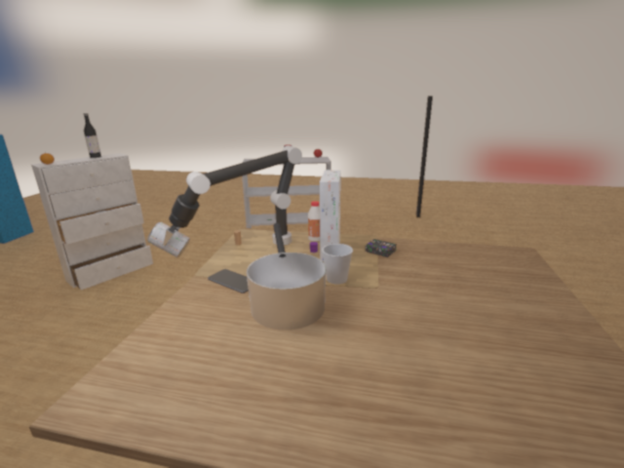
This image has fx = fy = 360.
Compare the can seen at (173, 244) with the spot at (36, 368): which one is closer to the camera? The can seen at (173, 244)
What is the distance between the camera and the spot at (295, 317)? I need it in meters. 0.852 meters
What depth would a depth sensor at the camera report for the phone seen at (230, 280)? I need it in meters. 1.074 meters
